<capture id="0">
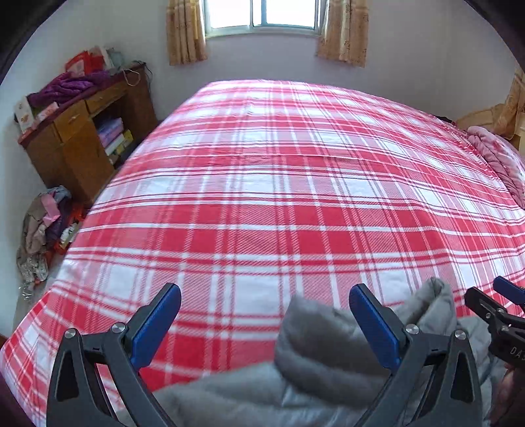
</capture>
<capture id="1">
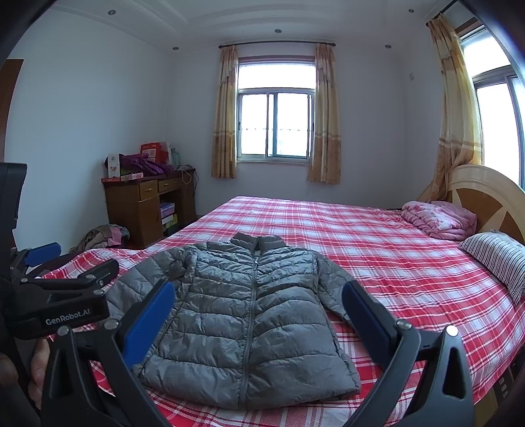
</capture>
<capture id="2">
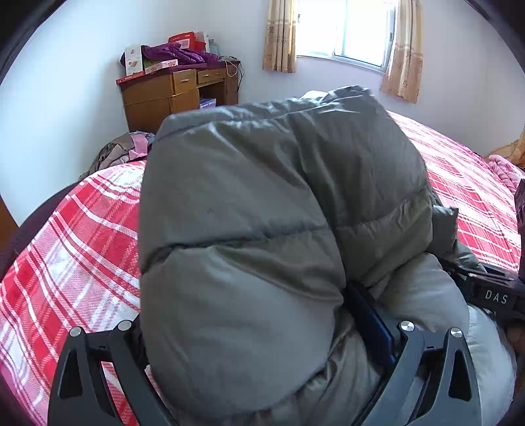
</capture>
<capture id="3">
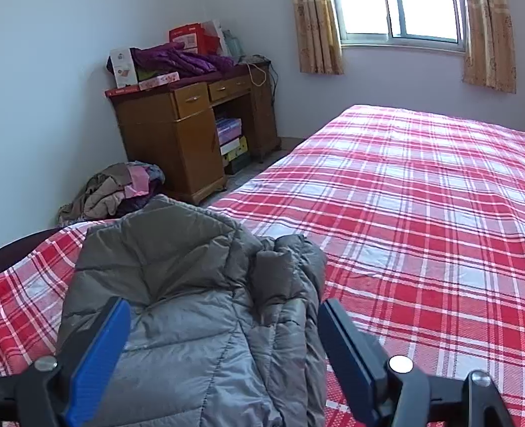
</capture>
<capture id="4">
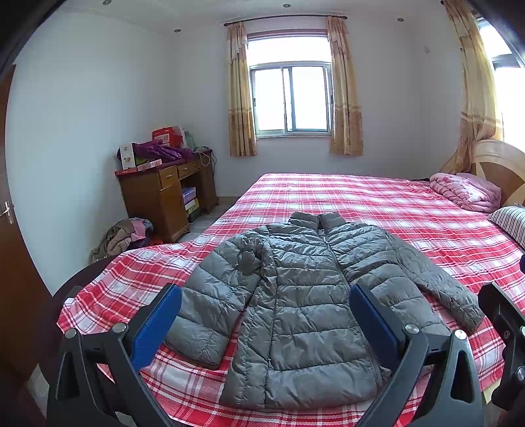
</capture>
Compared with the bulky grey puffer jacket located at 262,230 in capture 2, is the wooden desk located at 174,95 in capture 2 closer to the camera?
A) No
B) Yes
A) No
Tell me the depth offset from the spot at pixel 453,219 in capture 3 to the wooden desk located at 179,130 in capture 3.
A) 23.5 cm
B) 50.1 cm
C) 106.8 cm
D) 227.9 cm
C) 106.8 cm
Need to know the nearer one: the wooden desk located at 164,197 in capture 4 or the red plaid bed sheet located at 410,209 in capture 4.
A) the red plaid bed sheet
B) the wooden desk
A) the red plaid bed sheet
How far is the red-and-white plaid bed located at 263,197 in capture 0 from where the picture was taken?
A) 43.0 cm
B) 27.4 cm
B) 27.4 cm
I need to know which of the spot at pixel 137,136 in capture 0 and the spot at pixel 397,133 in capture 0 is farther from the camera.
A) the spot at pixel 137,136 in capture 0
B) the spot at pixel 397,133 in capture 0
A) the spot at pixel 137,136 in capture 0
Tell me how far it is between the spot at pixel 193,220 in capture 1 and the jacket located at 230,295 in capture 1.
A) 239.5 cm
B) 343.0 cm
A) 239.5 cm
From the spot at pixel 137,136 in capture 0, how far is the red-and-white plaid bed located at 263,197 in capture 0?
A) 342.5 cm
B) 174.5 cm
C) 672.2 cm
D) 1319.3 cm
B) 174.5 cm
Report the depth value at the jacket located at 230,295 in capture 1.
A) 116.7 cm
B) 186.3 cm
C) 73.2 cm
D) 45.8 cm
D) 45.8 cm
